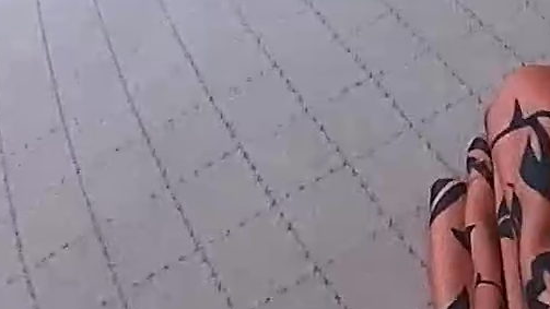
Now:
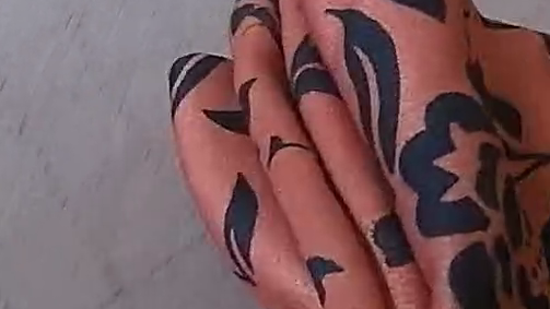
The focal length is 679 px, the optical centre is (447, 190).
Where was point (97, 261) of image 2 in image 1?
[424, 264]
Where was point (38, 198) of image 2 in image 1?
[369, 216]
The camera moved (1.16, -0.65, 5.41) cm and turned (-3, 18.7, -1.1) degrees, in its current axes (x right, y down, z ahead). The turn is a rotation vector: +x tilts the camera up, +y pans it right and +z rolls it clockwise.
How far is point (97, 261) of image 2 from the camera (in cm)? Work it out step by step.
In image 1: (424, 264)
Lens distortion: too large to triangulate
Depth ~ 16.6 cm
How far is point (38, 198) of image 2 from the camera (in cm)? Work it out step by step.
In image 1: (369, 216)
Lens distortion: too large to triangulate
Depth ~ 16.9 cm
